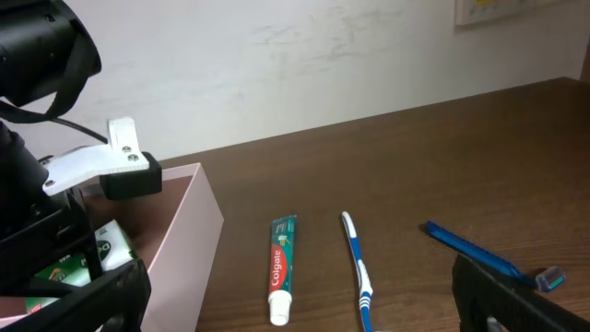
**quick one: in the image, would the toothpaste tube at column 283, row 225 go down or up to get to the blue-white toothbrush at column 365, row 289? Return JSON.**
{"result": "down"}

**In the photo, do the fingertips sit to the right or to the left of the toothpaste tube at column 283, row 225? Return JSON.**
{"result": "right"}

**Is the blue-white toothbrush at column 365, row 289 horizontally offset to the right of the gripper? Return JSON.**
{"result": true}

